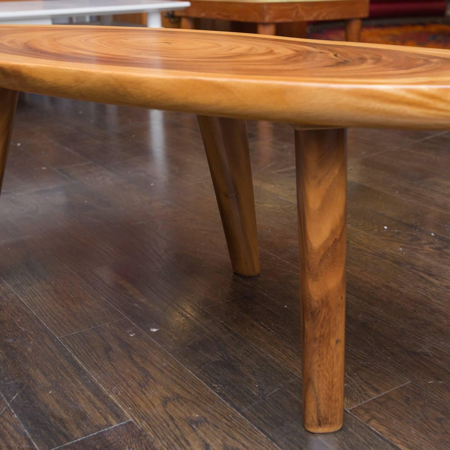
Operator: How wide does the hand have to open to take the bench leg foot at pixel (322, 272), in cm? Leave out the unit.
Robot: 5.0
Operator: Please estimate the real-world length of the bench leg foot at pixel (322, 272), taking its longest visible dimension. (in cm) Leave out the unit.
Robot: 35.0
